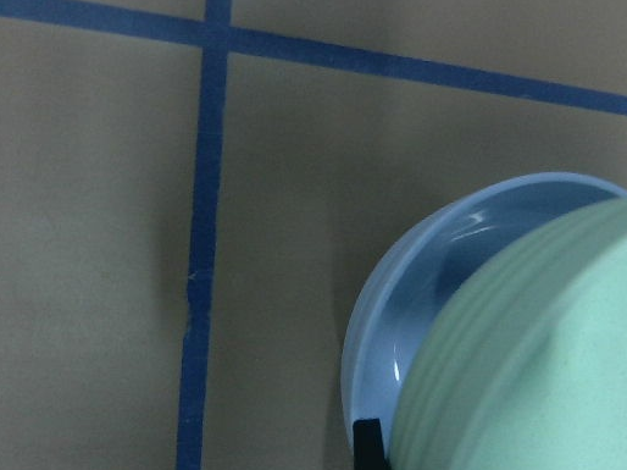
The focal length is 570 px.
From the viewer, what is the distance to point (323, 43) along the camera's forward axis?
0.24 metres

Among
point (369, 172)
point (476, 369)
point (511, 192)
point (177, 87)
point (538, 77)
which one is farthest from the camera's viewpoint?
point (538, 77)

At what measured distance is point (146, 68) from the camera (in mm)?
224

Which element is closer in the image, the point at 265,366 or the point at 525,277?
the point at 525,277

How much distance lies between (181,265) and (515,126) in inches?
6.53

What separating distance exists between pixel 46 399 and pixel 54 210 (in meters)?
0.07

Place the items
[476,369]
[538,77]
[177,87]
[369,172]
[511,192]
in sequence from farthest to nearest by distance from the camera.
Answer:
[538,77]
[369,172]
[177,87]
[511,192]
[476,369]

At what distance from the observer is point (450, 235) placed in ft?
0.78

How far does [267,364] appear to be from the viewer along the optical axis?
241mm

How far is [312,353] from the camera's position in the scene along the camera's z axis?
246mm

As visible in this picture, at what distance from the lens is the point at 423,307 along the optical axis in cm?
24.2

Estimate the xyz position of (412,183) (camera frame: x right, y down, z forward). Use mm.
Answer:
(45, -23, 253)

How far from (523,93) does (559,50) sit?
29 mm

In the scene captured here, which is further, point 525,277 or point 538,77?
point 538,77

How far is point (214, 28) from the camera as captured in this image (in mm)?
230

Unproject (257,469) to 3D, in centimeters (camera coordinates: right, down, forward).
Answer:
(-2.4, 10.1, 24.3)

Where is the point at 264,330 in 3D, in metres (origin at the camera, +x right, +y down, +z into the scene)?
(-0.021, 0.040, 0.240)

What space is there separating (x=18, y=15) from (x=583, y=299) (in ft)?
0.70

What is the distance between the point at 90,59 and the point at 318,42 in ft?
0.29

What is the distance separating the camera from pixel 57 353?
0.22 metres

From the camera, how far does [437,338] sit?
13.5cm

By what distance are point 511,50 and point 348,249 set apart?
122 mm

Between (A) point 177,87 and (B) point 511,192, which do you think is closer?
(B) point 511,192
